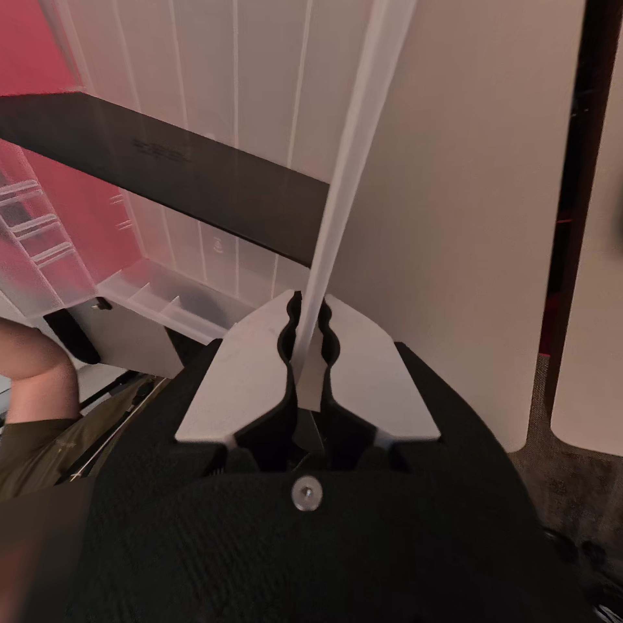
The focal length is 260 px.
### Which sits in front relative to the camera, the spot at pixel (620, 539) or the spot at pixel (209, 72)?
1) the spot at pixel (620, 539)
2) the spot at pixel (209, 72)
2) the spot at pixel (209, 72)

### Which sits in front relative to the camera, the spot at pixel (357, 9) or the spot at pixel (91, 331)?
1) the spot at pixel (91, 331)
2) the spot at pixel (357, 9)
2) the spot at pixel (357, 9)

### Which sits in front relative to the camera, the spot at pixel (417, 119) or the spot at pixel (611, 616)?
1) the spot at pixel (417, 119)
2) the spot at pixel (611, 616)
1) the spot at pixel (417, 119)

### So how far is the spot at pixel (417, 119) from the spot at pixel (91, 331)?
1) 48.6 cm
2) 74.3 cm
3) 113.7 cm
4) 174.0 cm
2) 74.3 cm

### Estimate, in the real 3D scene, the distance from the spot at pixel (611, 616) to the spot at pixel (209, 72).
1) 78.2 cm
2) 221.2 cm
3) 131.5 cm
2) 221.2 cm

